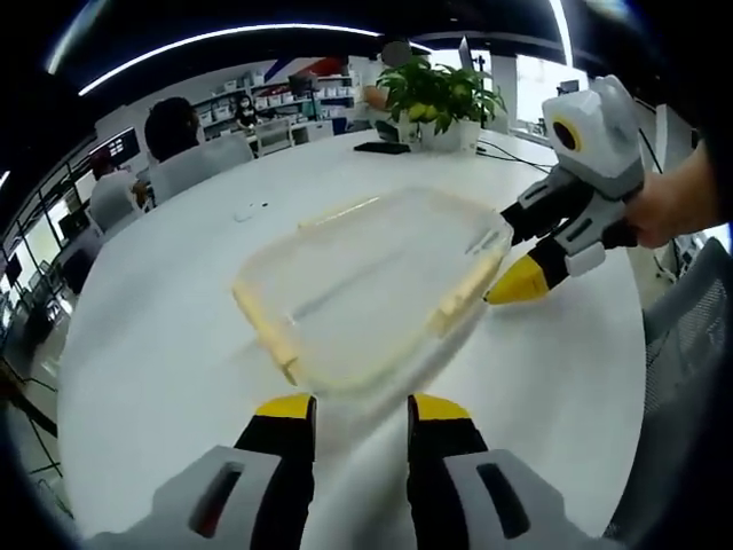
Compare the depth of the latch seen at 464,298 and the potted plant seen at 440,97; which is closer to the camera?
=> latch
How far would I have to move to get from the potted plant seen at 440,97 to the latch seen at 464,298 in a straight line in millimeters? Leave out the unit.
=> 646
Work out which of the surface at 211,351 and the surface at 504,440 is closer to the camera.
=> surface at 504,440
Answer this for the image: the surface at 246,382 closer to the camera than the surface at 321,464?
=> no
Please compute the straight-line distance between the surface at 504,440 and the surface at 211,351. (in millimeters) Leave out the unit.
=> 226
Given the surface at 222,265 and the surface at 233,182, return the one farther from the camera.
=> surface at 233,182
